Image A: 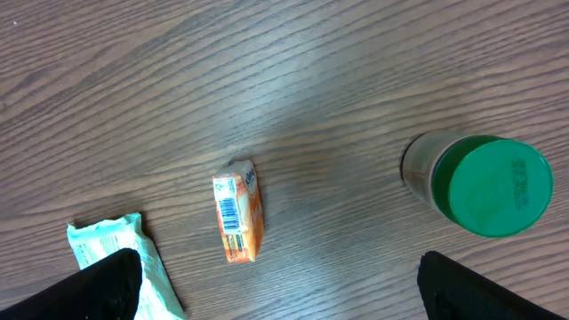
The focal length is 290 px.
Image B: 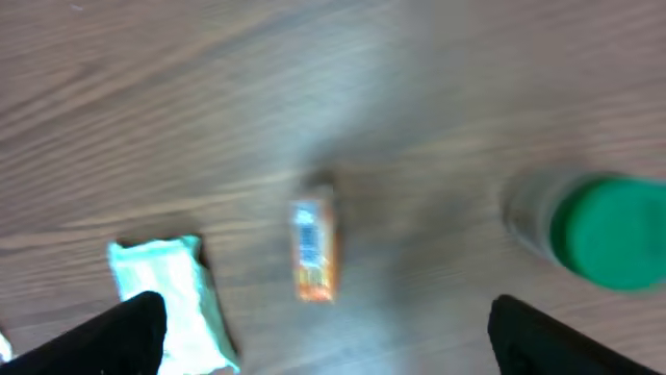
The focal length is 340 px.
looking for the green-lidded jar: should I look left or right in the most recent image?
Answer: right
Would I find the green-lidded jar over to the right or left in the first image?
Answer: right
